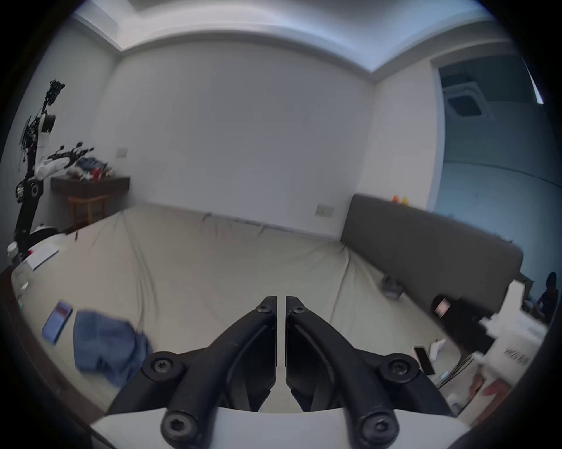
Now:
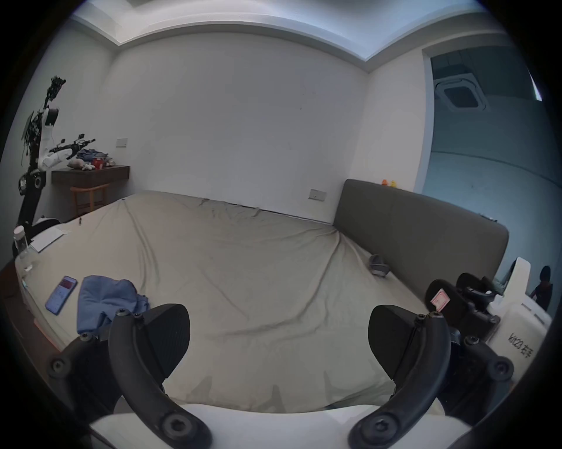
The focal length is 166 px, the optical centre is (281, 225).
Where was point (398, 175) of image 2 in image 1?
[409, 190]
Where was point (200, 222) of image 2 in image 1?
[203, 241]
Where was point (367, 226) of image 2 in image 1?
[377, 243]
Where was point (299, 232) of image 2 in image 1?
[307, 251]
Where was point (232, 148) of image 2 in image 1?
[237, 161]
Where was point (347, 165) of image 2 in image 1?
[355, 178]
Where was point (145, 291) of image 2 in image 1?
[143, 326]
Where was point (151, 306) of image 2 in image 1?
[152, 348]
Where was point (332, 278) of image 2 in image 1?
[344, 305]
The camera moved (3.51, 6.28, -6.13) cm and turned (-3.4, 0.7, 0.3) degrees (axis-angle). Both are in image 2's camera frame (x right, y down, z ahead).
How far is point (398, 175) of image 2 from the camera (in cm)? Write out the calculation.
Match in image 1: (409, 190)
Lens distortion: too large to triangulate
Depth by eye ≈ 98.4 cm
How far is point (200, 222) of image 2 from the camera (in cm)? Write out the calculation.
Match in image 1: (203, 241)
Lens distortion: too large to triangulate
Depth by eye ≈ 95.0 cm
